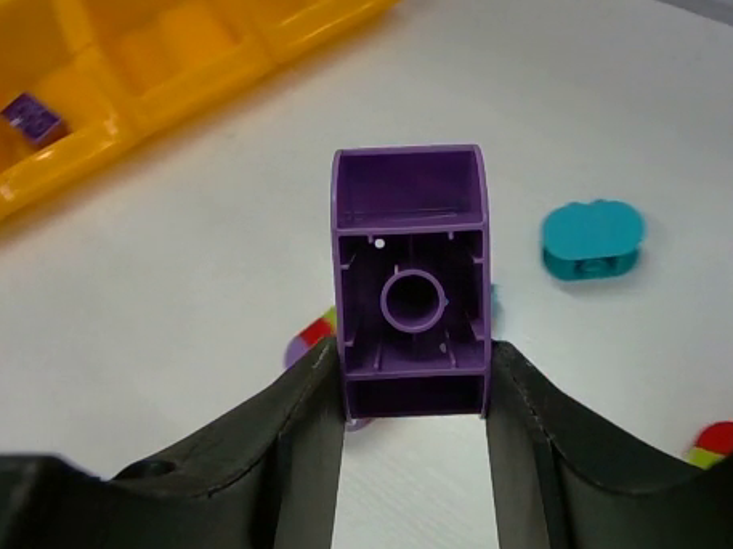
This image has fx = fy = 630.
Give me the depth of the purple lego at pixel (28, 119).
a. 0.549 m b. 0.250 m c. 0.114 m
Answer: a.
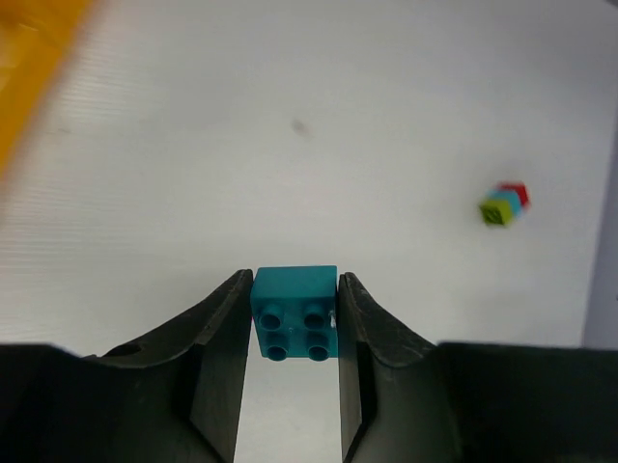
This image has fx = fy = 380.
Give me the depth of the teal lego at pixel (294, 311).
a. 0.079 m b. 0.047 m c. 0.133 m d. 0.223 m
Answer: c.
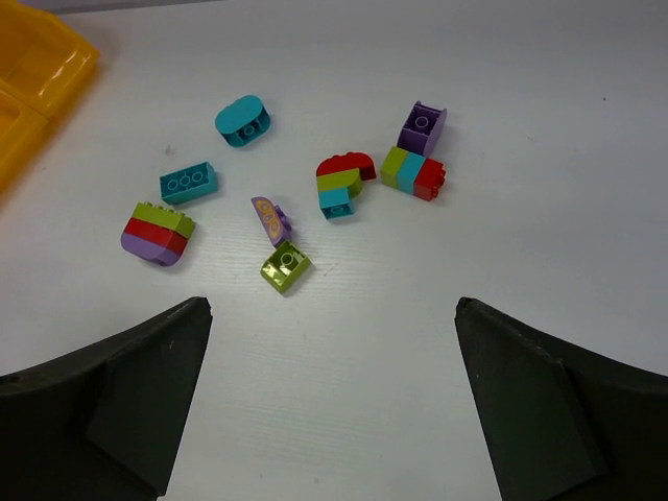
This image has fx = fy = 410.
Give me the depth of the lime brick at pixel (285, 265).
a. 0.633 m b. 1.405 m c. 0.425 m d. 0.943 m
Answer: c.
